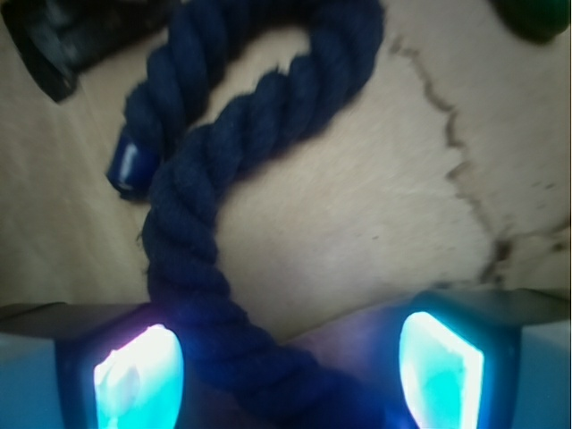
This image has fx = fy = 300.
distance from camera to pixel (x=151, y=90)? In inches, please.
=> Looks like 2.9 in.
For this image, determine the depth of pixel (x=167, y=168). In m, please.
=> Depth: 0.072 m.
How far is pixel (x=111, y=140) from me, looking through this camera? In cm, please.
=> It's 8.7 cm away.
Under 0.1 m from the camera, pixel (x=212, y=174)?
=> Yes.
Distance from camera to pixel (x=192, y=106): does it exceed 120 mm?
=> No.
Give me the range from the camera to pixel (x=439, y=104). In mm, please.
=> It's roughly 79 mm from the lens.
